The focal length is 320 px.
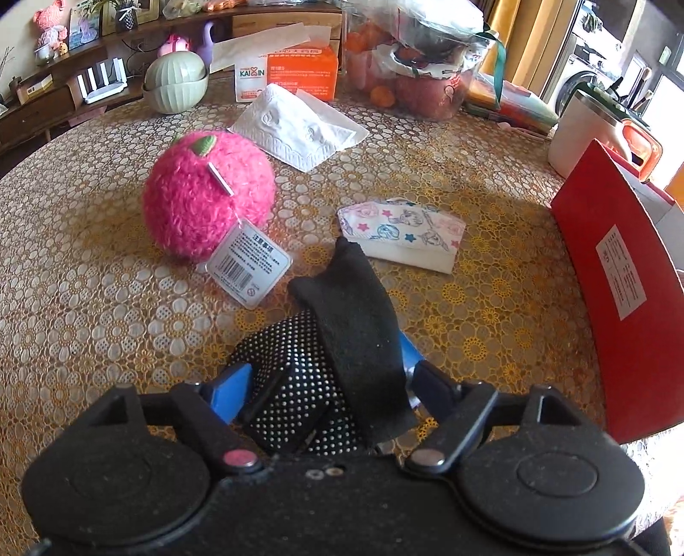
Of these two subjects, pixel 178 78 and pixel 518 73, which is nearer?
pixel 178 78

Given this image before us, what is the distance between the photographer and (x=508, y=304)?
0.226 metres

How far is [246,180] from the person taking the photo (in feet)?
0.604

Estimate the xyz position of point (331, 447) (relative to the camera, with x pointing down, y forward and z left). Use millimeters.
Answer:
(68, 128, 2)

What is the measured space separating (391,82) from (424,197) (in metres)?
0.194

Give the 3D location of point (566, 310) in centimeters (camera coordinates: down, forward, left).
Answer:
(1.7, 23.1, -20.6)

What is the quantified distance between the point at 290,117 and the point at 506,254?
0.851 feet

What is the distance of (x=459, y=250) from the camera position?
24.9cm

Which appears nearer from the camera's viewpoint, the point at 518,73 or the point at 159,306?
the point at 159,306

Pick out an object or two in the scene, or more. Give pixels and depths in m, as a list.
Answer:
- orange tissue box (295, 69): 0.318 m
- white tissue (299, 124): 0.304 m
- patterned face mask (402, 233): 0.247 m
- black glove (354, 324): 0.164 m
- pink plush apple (205, 192): 0.169 m

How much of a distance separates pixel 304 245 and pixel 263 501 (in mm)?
200

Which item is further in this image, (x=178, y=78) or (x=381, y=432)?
(x=178, y=78)

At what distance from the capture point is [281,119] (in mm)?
303

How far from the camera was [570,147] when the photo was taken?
0.327 meters

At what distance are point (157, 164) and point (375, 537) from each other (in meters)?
0.223

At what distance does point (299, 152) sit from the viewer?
0.294 meters

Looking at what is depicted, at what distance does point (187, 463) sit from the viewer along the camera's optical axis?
0.055 metres

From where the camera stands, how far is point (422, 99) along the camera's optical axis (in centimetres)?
35.0
